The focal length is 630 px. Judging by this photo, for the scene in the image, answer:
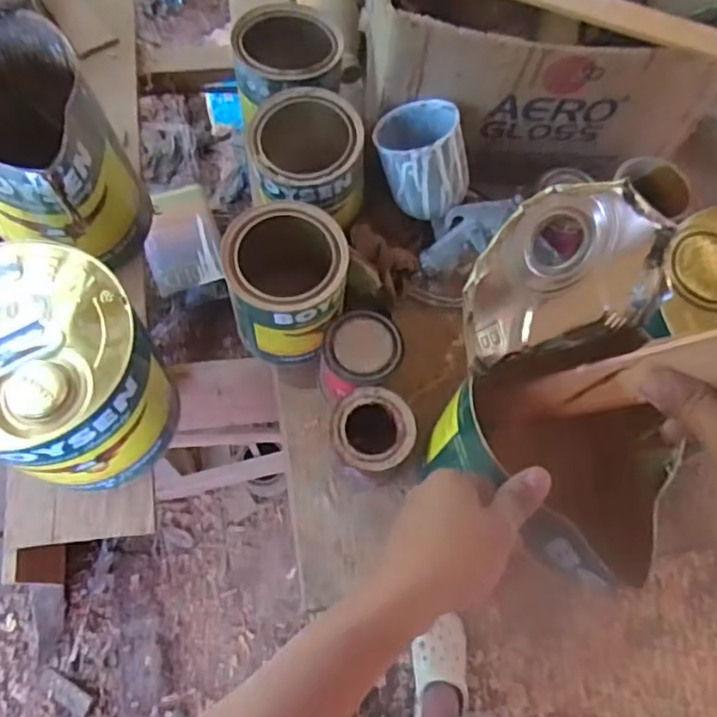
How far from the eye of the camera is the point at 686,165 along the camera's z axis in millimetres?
1611

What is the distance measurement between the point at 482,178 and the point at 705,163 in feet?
4.02

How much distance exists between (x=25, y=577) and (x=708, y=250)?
2.185 feet

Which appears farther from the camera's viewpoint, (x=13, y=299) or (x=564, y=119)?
(x=564, y=119)

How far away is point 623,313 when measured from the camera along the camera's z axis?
42.4 cm

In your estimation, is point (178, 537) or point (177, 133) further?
point (177, 133)

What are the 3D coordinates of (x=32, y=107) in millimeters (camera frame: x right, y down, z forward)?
(-271, -208, 522)

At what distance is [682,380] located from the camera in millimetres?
320

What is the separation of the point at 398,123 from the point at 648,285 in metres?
0.31

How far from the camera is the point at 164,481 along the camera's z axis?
1.17m

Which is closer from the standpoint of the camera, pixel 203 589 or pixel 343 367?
pixel 343 367

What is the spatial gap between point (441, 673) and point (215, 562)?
476 mm

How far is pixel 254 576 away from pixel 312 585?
0.74 metres

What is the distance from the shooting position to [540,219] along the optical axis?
0.37m

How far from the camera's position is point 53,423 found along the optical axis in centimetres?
45.0

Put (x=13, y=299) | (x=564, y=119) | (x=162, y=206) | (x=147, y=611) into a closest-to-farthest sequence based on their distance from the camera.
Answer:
(x=13, y=299) < (x=564, y=119) < (x=147, y=611) < (x=162, y=206)

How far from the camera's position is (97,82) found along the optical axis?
77.4 centimetres

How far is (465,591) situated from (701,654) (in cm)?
120.9

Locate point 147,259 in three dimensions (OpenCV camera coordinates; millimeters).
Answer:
(-442, -208, 1318)

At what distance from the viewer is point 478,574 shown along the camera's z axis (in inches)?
13.90

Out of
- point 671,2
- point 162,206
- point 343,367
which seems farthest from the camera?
point 162,206

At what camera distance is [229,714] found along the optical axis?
0.31 meters

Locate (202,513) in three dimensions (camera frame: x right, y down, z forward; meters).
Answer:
(-0.310, 0.308, 1.250)
